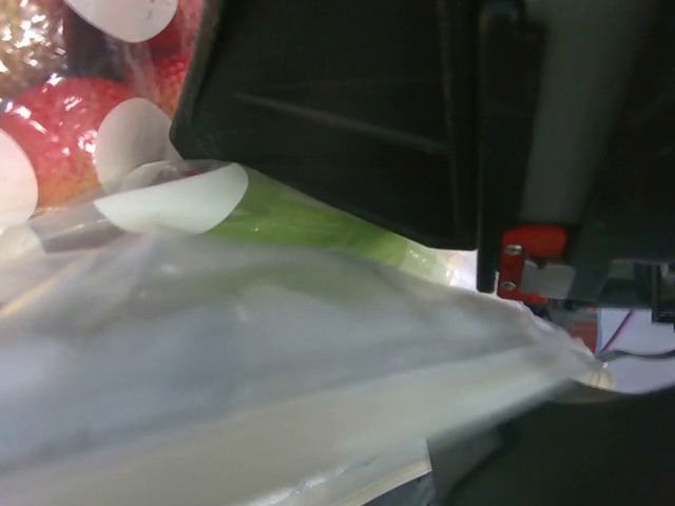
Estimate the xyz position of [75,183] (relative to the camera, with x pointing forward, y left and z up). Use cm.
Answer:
(9.2, 5.7, 1.6)

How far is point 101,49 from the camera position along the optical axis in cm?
9.1

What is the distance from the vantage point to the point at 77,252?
80 millimetres

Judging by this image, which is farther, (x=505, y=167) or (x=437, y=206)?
(x=437, y=206)

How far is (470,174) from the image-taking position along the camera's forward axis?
0.060 m

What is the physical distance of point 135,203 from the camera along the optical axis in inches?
3.06

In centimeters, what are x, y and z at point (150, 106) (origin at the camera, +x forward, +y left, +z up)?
(10.2, 4.4, 3.7)

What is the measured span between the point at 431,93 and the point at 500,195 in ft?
0.074

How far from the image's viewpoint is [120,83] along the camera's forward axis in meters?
0.095

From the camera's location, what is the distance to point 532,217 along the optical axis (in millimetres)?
50

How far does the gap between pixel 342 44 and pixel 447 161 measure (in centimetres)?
2.5

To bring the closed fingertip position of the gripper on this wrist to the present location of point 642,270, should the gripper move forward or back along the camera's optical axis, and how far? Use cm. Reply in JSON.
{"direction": "forward", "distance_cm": 16.0}

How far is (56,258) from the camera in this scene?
8.0 centimetres

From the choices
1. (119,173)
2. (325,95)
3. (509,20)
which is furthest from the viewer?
(119,173)

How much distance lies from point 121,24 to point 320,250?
68 mm

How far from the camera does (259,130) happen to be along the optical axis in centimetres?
8.7

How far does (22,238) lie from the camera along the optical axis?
0.265 ft

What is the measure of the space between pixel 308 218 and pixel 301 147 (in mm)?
18

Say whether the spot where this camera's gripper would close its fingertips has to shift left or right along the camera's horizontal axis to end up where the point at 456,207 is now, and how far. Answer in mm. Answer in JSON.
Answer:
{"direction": "right", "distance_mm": 22}

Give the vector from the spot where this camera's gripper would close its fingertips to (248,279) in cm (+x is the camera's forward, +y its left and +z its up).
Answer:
(-6.1, 1.6, 1.3)

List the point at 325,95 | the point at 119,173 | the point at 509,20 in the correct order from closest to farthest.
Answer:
the point at 509,20, the point at 325,95, the point at 119,173

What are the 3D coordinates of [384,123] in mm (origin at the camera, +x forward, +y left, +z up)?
(70, -9, 23)

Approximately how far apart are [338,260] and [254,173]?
0.028 meters

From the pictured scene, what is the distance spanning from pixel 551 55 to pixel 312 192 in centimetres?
6.3

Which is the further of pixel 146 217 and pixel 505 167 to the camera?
pixel 146 217

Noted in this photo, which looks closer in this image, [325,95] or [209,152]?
[325,95]

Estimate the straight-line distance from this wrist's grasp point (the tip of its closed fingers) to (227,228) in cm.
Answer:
6.8
